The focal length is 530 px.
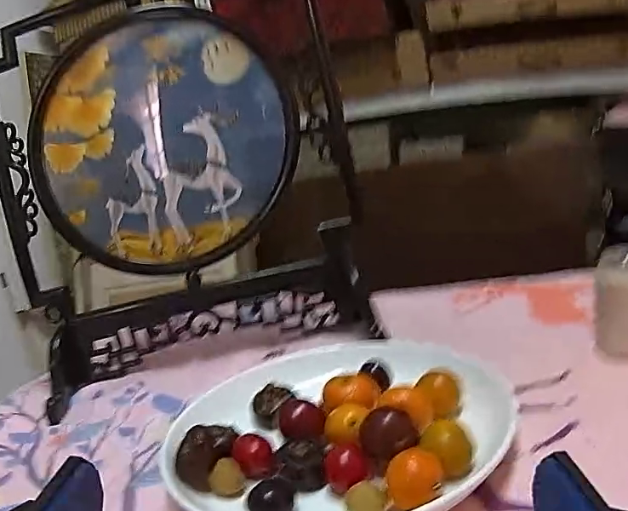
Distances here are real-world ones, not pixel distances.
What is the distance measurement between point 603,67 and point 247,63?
3.058 feet

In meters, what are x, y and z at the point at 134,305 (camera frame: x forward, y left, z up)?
(0.583, 0.209, -0.055)

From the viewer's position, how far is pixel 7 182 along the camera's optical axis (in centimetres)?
53.6

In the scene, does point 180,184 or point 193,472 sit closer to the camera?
point 193,472

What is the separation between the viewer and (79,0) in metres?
0.521

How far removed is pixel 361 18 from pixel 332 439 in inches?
40.09

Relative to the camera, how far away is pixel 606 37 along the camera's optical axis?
3.338ft

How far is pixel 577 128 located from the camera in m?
1.150

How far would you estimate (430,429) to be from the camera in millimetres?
307

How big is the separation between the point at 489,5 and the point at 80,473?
126.5 centimetres

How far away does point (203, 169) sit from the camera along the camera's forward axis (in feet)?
1.873

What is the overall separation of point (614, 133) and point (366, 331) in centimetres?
78.8

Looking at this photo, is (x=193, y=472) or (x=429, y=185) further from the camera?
(x=429, y=185)

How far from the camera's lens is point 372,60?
1.204 m

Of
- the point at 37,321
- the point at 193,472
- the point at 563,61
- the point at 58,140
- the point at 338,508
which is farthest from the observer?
the point at 37,321

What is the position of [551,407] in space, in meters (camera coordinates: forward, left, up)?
(0.362, -0.184, -0.114)

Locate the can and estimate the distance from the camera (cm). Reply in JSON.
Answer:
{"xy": [627, 305], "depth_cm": 39.9}

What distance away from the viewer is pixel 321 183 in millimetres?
1330
